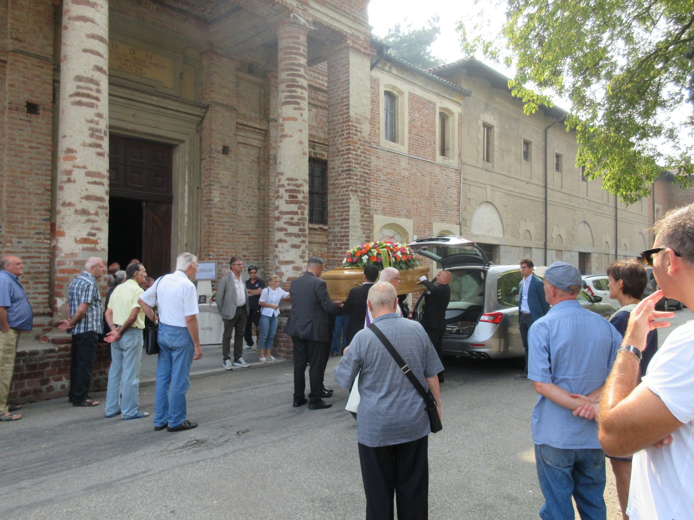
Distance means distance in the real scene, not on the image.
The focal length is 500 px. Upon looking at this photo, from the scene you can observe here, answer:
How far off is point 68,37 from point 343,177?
6.23 meters

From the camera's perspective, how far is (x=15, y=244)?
8566 mm

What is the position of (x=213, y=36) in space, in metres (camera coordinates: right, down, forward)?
(-3.07, -5.16, 11.63)

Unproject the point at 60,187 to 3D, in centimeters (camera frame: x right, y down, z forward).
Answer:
(-406, -103, 718)

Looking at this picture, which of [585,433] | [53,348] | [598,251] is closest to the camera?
[585,433]

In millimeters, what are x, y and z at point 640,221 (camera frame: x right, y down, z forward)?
(19688, -2562, 33590)

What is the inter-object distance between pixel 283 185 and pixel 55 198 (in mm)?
4166

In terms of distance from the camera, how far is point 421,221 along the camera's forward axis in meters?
16.5

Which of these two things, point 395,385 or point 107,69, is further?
point 107,69

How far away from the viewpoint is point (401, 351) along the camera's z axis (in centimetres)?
307

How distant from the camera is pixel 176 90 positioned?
11374 millimetres

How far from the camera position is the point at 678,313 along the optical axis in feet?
66.9

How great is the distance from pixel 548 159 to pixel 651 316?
78.7 ft

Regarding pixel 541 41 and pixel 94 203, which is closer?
pixel 94 203

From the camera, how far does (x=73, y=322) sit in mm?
6376

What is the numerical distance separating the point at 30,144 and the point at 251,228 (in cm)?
496

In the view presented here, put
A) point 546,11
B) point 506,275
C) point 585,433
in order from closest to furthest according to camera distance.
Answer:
point 585,433, point 506,275, point 546,11

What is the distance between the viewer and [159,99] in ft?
36.0

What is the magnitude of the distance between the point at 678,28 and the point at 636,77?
1.30 meters

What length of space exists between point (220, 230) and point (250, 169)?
6.03 ft

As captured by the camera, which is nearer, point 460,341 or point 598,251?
point 460,341

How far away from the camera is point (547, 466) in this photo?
2.76 m

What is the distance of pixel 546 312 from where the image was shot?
24.8 feet
